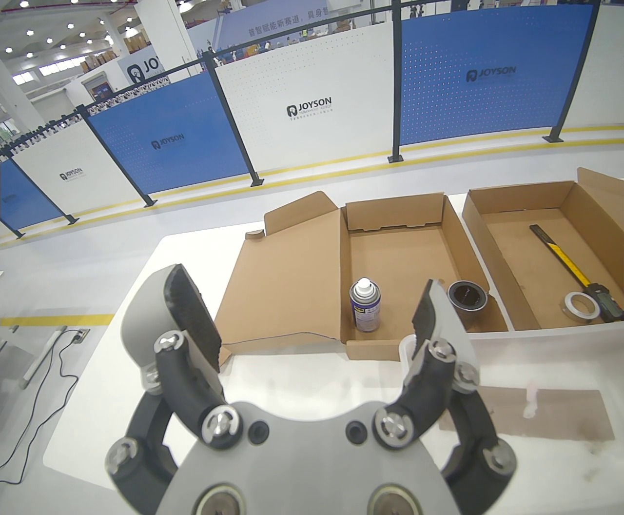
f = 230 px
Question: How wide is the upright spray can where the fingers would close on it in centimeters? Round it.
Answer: 4 cm.

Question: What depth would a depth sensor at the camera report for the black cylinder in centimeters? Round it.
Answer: 33 cm.

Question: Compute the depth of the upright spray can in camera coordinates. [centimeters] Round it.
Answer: 32 cm.

